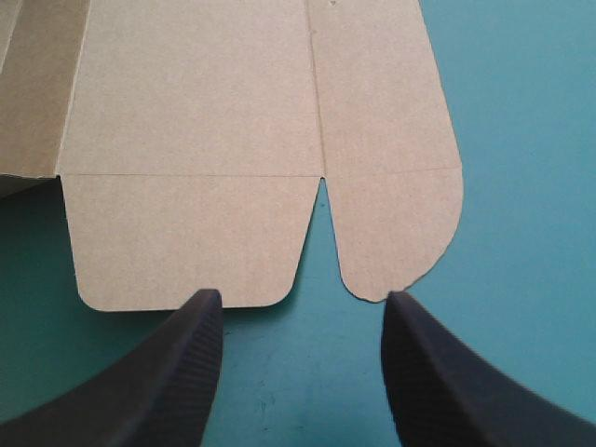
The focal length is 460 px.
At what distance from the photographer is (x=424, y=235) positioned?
31.1 cm

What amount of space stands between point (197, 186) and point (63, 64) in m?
0.16

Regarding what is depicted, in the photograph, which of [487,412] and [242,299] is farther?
[242,299]

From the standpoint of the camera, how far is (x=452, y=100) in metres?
0.36

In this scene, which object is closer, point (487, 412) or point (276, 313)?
point (487, 412)

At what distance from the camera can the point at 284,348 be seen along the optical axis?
0.928ft

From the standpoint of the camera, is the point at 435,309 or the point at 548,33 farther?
the point at 548,33

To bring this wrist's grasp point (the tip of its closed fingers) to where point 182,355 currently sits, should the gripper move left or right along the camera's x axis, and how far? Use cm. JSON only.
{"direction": "left", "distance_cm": 2.3}

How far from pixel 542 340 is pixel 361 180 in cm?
15.1

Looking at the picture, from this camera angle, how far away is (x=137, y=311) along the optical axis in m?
0.30

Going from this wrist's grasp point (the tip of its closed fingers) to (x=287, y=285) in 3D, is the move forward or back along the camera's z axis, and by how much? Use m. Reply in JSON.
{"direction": "forward", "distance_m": 0.163}

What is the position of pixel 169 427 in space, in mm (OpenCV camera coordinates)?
(-22, 39, 79)

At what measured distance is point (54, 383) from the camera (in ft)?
0.92

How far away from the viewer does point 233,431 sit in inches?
10.39

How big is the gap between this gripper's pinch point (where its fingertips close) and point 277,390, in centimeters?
17.0

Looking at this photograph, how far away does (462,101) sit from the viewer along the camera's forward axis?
361mm

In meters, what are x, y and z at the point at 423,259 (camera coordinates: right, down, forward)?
(0.083, 0.038, 0.303)

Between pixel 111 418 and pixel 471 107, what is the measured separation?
13.74 inches

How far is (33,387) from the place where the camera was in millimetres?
280

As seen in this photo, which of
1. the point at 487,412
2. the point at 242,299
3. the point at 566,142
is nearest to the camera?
the point at 487,412

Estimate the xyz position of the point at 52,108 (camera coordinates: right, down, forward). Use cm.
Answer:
(-18.5, -7.1, 35.2)

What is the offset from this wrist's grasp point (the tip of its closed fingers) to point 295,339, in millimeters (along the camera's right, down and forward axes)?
(-2, 53, 163)

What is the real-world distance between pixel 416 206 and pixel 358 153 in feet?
0.19

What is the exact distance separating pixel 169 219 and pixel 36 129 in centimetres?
13.1

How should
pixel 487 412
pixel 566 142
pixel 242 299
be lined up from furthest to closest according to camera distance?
pixel 566 142 > pixel 242 299 > pixel 487 412

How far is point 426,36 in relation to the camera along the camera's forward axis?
0.39 meters

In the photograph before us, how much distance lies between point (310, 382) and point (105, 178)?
193 mm
